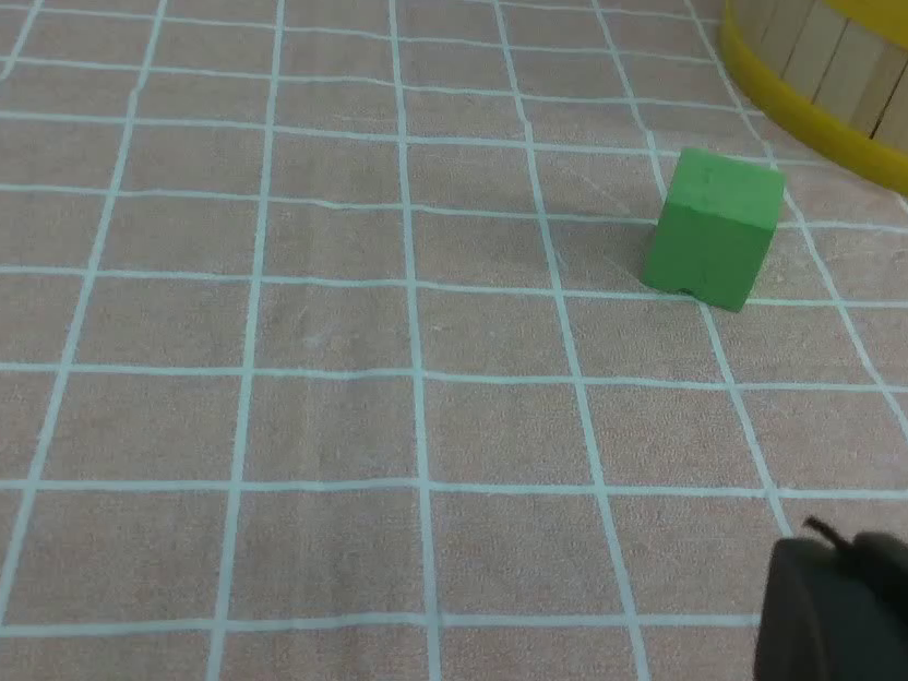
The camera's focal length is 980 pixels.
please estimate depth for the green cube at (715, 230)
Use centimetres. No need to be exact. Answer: 31
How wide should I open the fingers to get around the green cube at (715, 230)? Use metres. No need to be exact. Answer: 0.03
